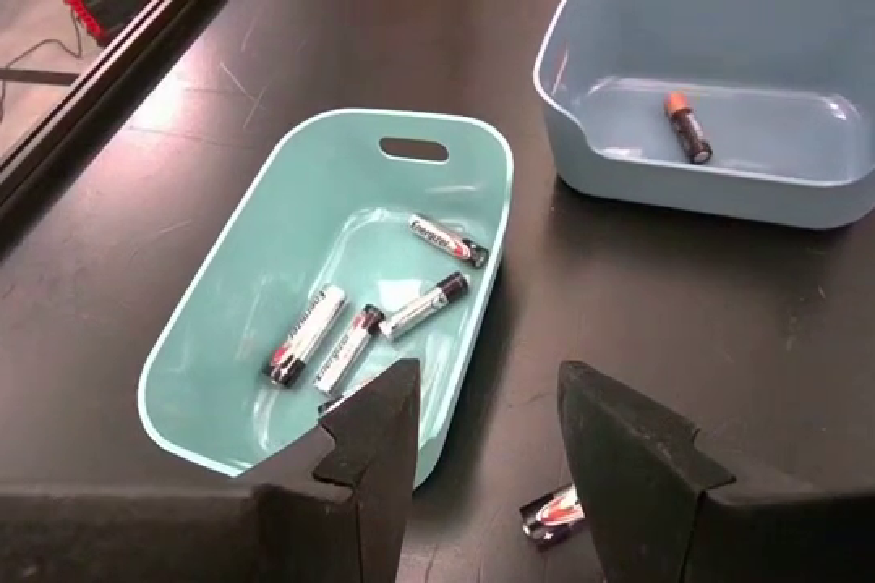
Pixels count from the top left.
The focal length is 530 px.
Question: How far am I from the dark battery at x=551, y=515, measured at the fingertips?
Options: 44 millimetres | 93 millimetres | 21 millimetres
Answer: 93 millimetres

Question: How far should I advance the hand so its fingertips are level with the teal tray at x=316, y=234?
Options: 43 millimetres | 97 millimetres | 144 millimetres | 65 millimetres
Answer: 144 millimetres

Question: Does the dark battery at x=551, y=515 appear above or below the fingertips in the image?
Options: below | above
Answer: below

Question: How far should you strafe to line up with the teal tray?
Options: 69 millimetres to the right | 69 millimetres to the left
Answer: 69 millimetres to the left

